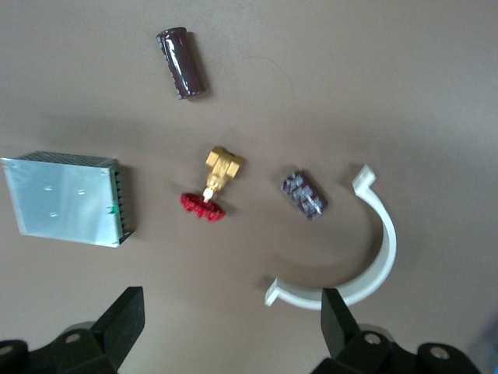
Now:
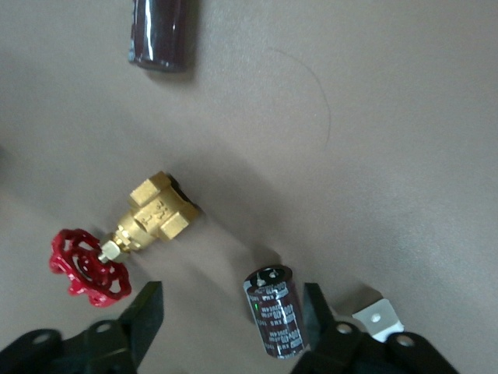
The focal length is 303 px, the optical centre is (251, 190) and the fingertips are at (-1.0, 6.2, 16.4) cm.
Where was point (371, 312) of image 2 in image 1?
[359, 175]
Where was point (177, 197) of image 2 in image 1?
[229, 156]
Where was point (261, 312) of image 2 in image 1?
[293, 197]
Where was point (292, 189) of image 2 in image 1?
[287, 127]
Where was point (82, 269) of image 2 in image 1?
[199, 208]
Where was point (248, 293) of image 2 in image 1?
[283, 190]
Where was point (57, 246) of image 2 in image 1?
[184, 200]
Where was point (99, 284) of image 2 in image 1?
[209, 211]
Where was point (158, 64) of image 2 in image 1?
[193, 94]
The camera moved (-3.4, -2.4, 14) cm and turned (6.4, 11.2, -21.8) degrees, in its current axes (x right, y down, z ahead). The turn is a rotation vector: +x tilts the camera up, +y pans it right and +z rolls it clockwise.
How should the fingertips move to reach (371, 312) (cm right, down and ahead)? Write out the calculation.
In image 1: (359, 175)
Lens distortion: small
Corrected for the turn = (359, 175) rotated by (-6.4, -11.2, 21.8) degrees = (289, 237)
Parallax in x = 289 - 371 = -82 px
Pixels from centre = 289 - 251 = 38 px
Depth = (focal length × move right - pixels from centre × move ahead) / parallax = (303 × (-3.4) - 38 × 14) / (-82) = (-1030.2 - 532) / (-82) = -1562.2 / (-82) = 19.1 cm
Right of the camera ≈ 7.6 cm
Down from the camera ≈ 7.8 cm
Offset = (right, down, depth) - fingertips = (7.6, 7.8, 19.1) - (-1.0, 6.2, 16.4) = (8.6, 1.6, 2.7) cm
Between the fingers? no
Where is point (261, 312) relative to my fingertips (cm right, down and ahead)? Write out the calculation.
In image 1: (293, 197)
Lens distortion: small
Corrected for the turn = (293, 197) rotated by (-6.4, -11.2, 21.8) degrees = (223, 234)
Parallax in y = 234 - 312 = -78 px
Pixels from centre = 234 - 190 = 44 px
Depth = (focal length × move down - pixels from centre × move ahead) / parallax = (303 × (-2.4) - 44 × 14) / (-78) = (-727.2 - 616) / (-78) = -1343.2 / (-78) = 17.2 cm
Right of the camera = (x - centre x) × depth / focal length = (261 - 251) × 17.2 / 303 = 0.6 cm
Down from the camera = (y - centre y) × depth / focal length = (312 - 190) × 17.2 / 303 = 6.9 cm
Offset = (right, down, depth) - fingertips = (0.6, 6.9, 17.2) - (-1.0, 6.2, 16.4) = (1.6, 0.7, 0.8) cm
Between the fingers? maybe
